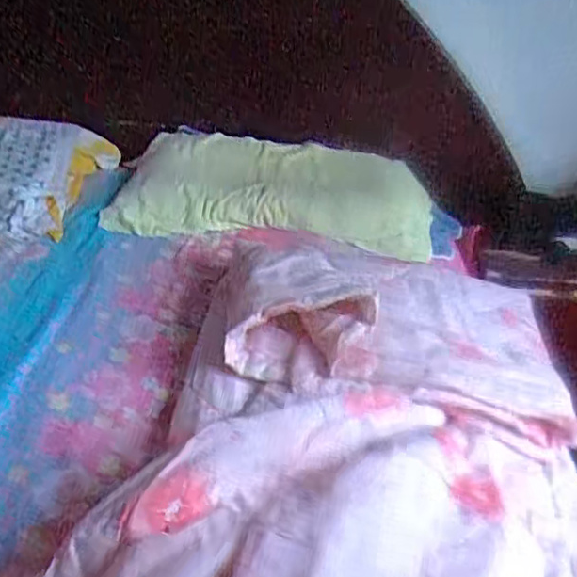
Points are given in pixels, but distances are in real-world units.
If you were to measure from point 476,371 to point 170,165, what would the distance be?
976mm

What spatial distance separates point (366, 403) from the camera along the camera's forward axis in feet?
2.394

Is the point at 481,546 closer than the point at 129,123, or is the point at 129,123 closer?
the point at 481,546

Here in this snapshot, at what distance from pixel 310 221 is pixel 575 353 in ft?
1.923

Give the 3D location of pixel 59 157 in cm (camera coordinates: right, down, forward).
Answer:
(-51.0, -29.2, 140.3)

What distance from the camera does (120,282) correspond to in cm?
112.2

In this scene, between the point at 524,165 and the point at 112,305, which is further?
the point at 524,165

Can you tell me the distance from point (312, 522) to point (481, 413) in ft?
1.040

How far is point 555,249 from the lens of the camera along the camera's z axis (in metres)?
1.300

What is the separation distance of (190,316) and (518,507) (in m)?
0.570

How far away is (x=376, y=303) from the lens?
2.737 ft

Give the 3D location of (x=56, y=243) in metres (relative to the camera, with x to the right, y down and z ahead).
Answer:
(-0.454, -0.089, 1.236)

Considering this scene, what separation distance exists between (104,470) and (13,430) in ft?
0.456

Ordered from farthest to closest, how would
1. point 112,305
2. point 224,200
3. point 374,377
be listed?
point 224,200 → point 112,305 → point 374,377

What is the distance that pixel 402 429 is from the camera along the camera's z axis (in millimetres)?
696

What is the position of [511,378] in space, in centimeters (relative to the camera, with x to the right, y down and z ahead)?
(28.8, 11.7, 81.8)

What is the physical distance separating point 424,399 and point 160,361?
0.392 metres

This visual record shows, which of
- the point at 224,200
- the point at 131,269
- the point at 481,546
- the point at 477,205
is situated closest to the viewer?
the point at 481,546

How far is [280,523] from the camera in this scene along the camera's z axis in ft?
1.776

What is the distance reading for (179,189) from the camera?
1.362m

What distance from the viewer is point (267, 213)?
1316 millimetres

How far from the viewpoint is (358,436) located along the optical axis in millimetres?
669

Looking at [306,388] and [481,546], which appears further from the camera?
[306,388]
